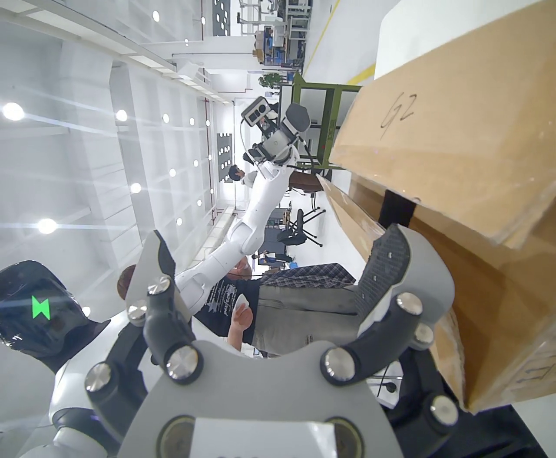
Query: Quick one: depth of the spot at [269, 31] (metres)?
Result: About 4.321 metres from the camera.
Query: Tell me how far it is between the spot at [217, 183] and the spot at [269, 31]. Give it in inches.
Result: Estimated: 159.0 inches.
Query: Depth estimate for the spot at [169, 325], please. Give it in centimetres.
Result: Approximately 7.1 centimetres.
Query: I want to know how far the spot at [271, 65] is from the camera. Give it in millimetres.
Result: Around 4575 millimetres.
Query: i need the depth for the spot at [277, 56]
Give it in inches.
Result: Approximately 176.4 inches.
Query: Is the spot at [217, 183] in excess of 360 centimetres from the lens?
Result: yes
